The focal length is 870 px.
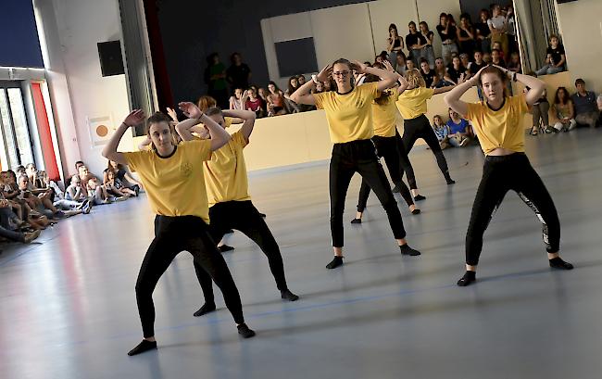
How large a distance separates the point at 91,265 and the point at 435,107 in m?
9.57

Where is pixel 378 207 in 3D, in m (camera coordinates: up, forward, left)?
(-0.19, 9.60, -0.86)

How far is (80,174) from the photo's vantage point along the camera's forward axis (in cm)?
1702

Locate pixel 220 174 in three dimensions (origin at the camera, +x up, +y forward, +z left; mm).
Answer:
(101, 5891, 544)

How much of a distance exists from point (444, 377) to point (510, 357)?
13.9 inches

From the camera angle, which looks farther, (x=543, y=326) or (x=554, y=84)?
(x=554, y=84)

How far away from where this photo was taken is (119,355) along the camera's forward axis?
513 centimetres

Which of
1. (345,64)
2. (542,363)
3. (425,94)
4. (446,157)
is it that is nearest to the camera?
(542,363)

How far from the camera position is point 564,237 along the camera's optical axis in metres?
6.30

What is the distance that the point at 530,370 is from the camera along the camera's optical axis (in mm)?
3744

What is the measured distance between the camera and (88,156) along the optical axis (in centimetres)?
1852

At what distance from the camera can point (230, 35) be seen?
2039 cm

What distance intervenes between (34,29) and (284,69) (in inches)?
225

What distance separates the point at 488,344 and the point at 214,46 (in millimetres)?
16994

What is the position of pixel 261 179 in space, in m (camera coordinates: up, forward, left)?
(0.19, 16.36, 0.74)

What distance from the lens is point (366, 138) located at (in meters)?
6.50

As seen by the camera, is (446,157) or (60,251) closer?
(60,251)

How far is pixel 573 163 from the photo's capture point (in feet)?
34.4

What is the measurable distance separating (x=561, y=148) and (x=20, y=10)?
10.6 metres

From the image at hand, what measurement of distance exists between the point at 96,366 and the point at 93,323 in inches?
46.0

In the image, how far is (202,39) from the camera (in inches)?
803

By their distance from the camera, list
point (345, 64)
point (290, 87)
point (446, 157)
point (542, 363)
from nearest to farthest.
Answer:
point (542, 363)
point (345, 64)
point (446, 157)
point (290, 87)

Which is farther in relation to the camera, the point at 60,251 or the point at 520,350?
the point at 60,251
